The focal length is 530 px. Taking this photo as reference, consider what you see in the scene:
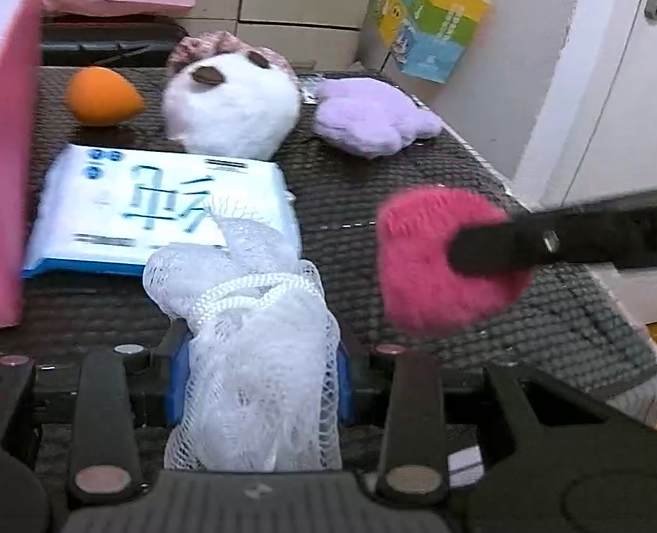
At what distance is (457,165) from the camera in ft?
1.288

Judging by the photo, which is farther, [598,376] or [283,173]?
[283,173]

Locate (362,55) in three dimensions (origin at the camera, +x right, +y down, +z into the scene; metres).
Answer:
(0.099, -0.547, 1.308)

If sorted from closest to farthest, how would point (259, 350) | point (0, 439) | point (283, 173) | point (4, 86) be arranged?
point (0, 439) → point (259, 350) → point (4, 86) → point (283, 173)

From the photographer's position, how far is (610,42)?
2.458ft

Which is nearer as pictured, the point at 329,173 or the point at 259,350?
the point at 259,350

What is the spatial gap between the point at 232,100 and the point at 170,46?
721 millimetres

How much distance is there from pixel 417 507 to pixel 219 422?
5.8 cm

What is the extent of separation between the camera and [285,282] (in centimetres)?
14.3

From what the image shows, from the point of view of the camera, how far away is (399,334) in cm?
24.2

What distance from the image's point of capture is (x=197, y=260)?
0.147m

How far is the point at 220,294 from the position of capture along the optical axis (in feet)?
0.448

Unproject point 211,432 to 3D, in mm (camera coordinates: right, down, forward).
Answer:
(-24, 36, 107)

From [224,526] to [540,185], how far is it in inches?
37.93

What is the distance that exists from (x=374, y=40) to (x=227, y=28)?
374 mm

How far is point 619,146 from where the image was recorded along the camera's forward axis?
35.58 inches

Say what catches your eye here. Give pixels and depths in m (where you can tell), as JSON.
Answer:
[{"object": "white plush", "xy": [231, 106], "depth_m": 0.281}, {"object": "white mesh bath pouf", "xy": [248, 326]}, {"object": "purple plush", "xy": [373, 116], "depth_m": 0.351}, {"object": "wipes pack", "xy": [163, 209], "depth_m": 0.239}, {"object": "orange sponge", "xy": [103, 96], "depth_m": 0.301}]

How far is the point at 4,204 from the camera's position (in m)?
0.159
